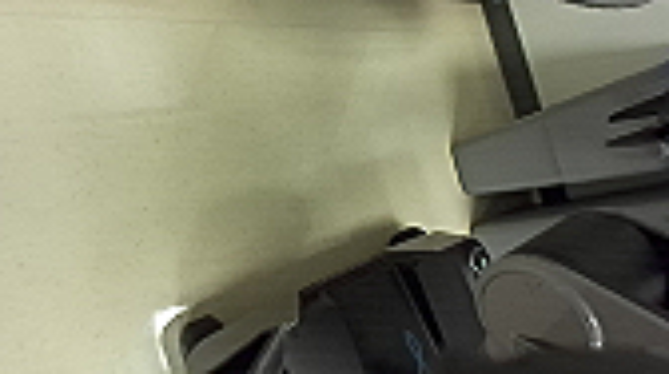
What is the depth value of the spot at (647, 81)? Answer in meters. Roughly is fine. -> 0.78 meters
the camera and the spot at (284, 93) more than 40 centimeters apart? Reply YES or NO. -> YES
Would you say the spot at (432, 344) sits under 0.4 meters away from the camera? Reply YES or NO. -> NO
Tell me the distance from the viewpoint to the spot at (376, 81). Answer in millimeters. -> 1138 millimeters
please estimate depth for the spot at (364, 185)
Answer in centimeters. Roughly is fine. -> 105 centimeters
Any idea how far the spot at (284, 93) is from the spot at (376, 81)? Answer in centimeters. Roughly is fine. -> 34 centimeters
